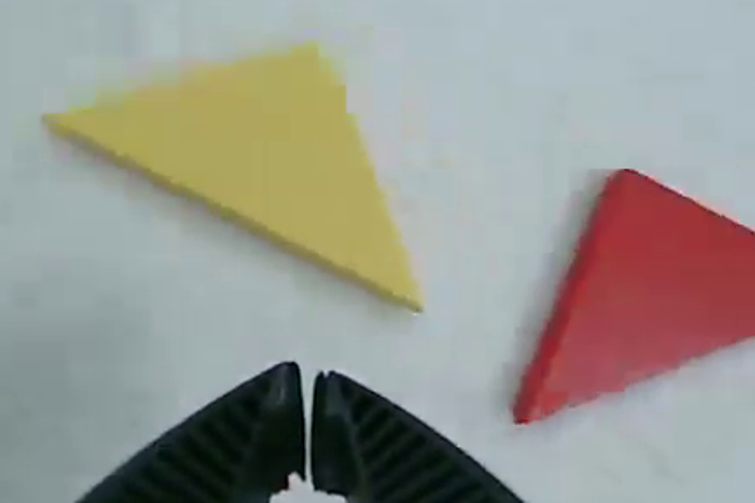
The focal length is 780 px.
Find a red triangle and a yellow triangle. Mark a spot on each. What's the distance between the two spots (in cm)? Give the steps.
Red triangle: pixel (658, 291), depth ≈ 18.8 cm
Yellow triangle: pixel (249, 150), depth ≈ 18.5 cm
Difference across the image ≈ 10.3 cm
Depth difference = 18.8 - 18.5 = 0.3 cm
Straight-line distance = √(difference across the image² + depth difference²) = √(10.3² + 0.3²) = 10.3 cm
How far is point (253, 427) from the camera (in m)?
0.111
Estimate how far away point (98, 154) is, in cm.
18.8
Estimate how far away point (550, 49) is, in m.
0.201
